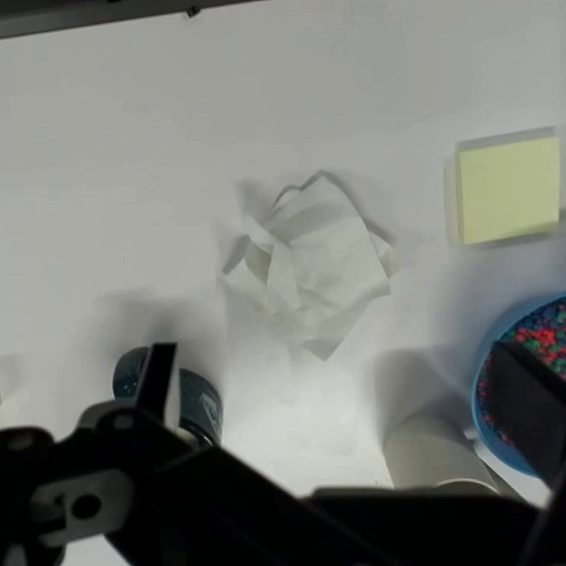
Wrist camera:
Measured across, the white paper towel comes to 12.2cm.
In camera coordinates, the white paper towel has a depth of 51.0cm.
